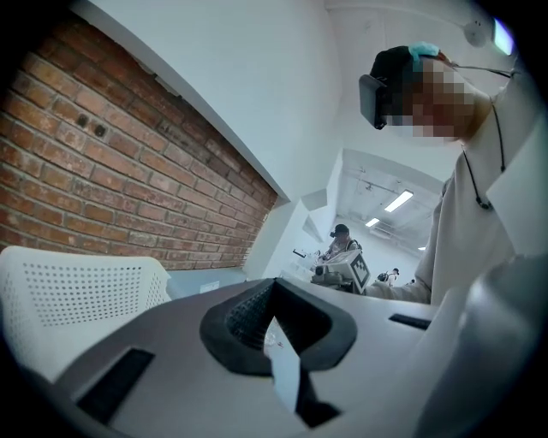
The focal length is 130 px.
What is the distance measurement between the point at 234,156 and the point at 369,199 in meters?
3.805

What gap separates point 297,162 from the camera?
845 mm

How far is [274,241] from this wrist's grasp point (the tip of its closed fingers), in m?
0.882

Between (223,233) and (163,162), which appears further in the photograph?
(223,233)

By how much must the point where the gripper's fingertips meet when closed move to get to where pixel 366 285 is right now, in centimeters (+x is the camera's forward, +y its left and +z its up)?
(9.1, -16.8, -7.8)

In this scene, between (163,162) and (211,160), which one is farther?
(211,160)

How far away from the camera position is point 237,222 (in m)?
0.775

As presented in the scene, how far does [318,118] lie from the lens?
33.61 inches

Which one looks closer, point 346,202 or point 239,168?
point 239,168

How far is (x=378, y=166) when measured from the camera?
998mm

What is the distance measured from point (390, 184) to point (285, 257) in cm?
277.4

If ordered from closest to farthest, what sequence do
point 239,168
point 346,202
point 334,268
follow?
1. point 334,268
2. point 239,168
3. point 346,202

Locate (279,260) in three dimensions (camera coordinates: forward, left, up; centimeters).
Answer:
(111.8, -4.6, -38.9)

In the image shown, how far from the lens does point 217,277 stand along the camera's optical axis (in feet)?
2.282

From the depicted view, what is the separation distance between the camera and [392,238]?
4.081 m

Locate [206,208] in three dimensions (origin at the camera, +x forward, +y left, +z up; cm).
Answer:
(56.0, 31.4, 4.0)

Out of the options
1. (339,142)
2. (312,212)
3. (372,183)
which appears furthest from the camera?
(372,183)

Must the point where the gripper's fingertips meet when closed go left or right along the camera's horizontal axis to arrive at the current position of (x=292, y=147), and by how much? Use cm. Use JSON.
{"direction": "right", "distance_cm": 10.1}

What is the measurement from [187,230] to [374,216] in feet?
16.519

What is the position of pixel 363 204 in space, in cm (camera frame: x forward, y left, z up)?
(354.8, -276.1, 37.7)

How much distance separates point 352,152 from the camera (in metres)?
1.038

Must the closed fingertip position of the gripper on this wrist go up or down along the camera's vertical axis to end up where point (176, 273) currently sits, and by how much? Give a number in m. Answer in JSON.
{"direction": "down", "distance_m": 0.217}

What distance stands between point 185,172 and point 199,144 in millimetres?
122

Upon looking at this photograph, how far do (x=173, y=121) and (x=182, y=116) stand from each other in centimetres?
3.7

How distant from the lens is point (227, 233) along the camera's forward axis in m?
0.734

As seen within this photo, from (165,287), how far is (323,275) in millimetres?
346

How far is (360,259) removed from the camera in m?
0.217
